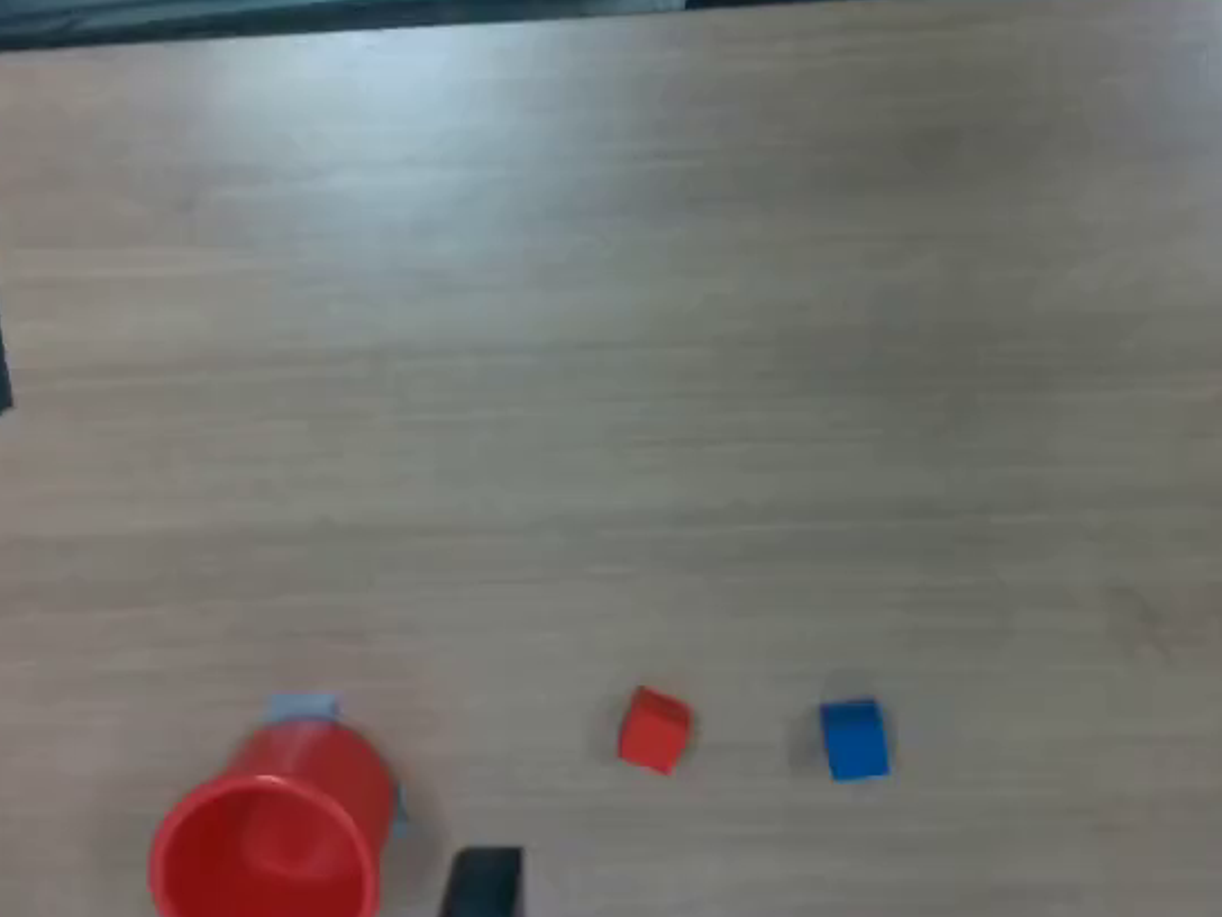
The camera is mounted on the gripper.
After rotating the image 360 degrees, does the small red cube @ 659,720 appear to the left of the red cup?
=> No
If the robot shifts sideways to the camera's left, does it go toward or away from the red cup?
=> Toward
